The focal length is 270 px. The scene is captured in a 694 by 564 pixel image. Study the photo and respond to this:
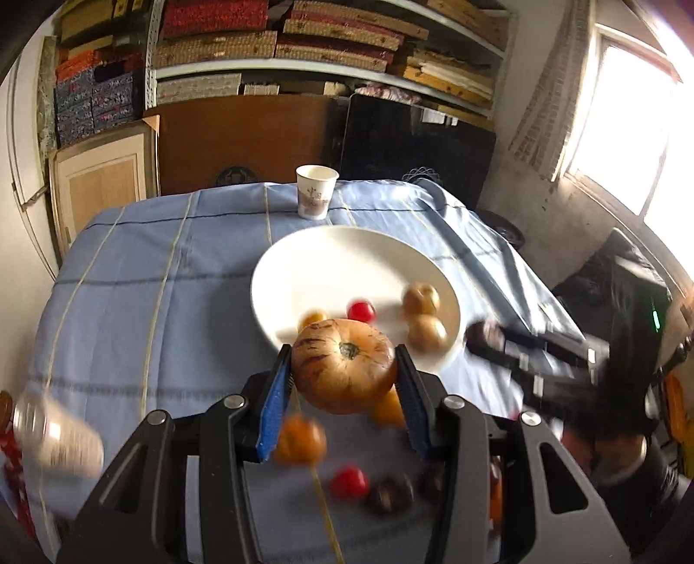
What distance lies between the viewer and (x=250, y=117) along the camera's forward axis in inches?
37.71

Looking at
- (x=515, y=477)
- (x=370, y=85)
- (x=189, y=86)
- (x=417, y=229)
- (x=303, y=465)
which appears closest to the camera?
(x=515, y=477)

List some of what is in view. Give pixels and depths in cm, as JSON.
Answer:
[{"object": "red tomato", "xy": [348, 483], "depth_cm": 16.7}]

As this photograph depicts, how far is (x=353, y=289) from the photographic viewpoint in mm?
353

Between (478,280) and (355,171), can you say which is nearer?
(478,280)

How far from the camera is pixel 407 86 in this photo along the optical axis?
1.084 m

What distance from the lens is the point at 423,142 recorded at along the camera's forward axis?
120.1cm

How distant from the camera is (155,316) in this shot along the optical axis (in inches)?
10.40

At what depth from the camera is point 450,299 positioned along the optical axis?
13.16 inches

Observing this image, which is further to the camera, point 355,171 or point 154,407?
point 355,171

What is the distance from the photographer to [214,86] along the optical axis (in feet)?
2.736

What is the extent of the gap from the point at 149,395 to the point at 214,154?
113.2cm

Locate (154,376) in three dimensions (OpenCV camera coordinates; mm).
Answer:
(-196, 94, 215)

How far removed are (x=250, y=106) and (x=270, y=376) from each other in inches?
48.38

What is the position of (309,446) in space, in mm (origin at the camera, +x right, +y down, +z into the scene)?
(-26, 123, 177)

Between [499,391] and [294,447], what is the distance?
25.3cm

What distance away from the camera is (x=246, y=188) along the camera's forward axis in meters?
0.509

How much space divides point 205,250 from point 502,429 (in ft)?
1.343
